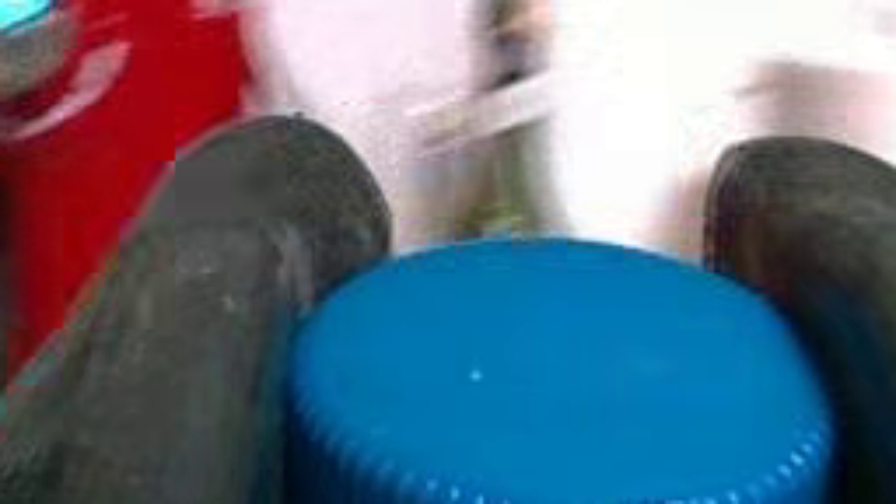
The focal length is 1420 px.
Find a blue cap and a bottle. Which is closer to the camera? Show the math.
Blue cap: pixel (565, 442), depth ≈ 6.8 cm
Bottle: pixel (512, 187), depth ≈ 70.1 cm
Comparison: 6.8 < 70.1
Closer to the camera: blue cap
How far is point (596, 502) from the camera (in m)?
0.064
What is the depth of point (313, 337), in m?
0.075
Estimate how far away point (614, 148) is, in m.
0.829
